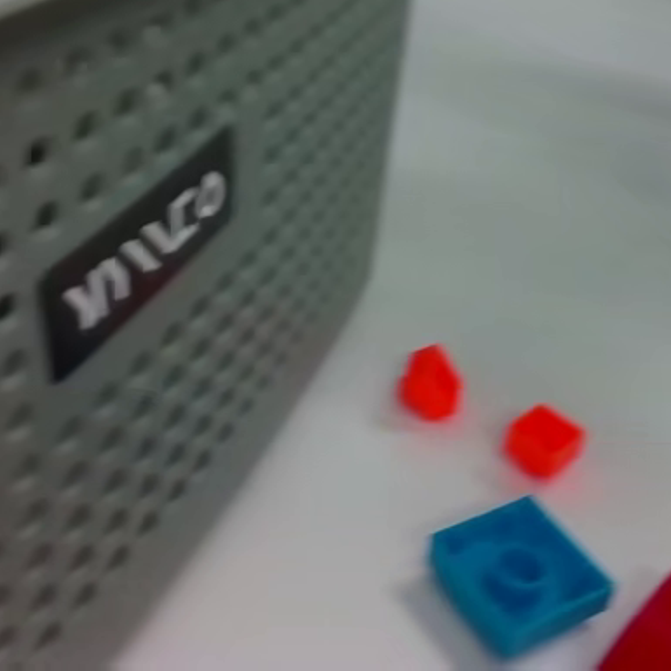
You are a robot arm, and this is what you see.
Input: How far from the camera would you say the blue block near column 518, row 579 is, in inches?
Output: Looks like 10.0 inches.
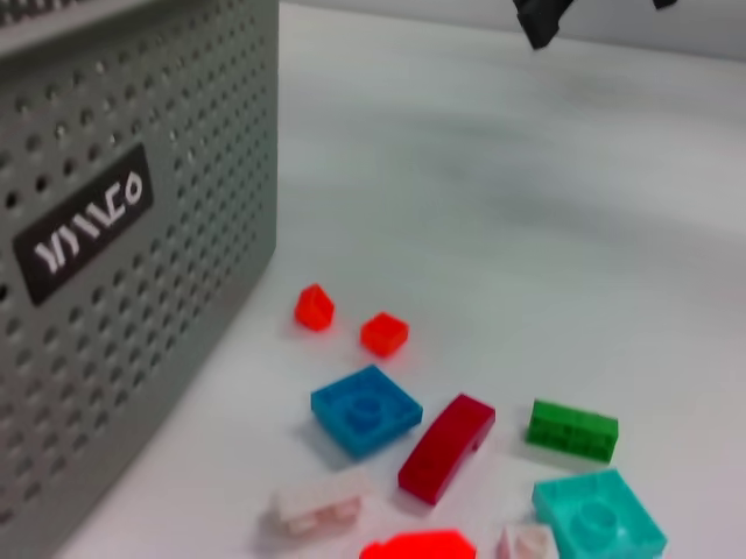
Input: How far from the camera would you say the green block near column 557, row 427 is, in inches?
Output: Looks like 10.6 inches.
